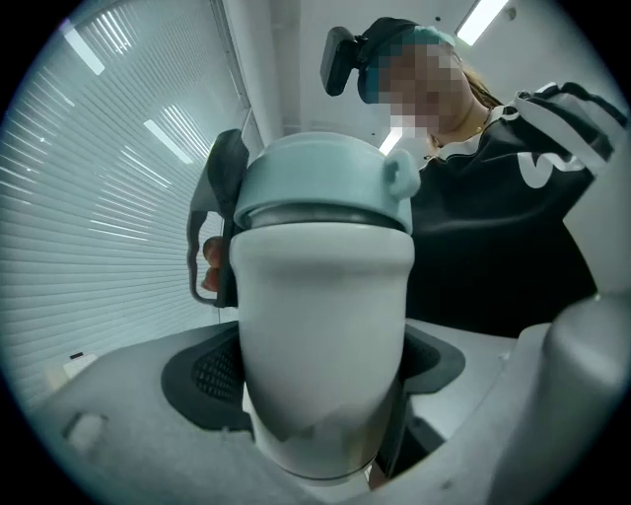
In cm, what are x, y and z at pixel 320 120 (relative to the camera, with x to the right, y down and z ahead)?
(4.7, -217.5, 203.4)

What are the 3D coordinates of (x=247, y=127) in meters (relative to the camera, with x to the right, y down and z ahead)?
(-0.593, -1.037, 0.978)

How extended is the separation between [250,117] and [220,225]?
101.8 cm

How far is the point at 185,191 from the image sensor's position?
0.502 meters

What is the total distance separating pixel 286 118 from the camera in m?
2.018

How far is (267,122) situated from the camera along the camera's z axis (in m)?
1.388

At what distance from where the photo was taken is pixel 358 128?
7.085 feet

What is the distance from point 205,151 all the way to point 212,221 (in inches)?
15.09

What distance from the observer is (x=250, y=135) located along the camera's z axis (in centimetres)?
107.5

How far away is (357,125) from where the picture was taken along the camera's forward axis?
82.55 inches

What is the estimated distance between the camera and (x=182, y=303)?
0.503m

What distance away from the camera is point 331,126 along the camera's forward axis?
2161 mm

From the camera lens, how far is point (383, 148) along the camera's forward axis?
6.623 feet

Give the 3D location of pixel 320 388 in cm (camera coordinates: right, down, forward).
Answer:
(0.2, 7.7, 6.5)
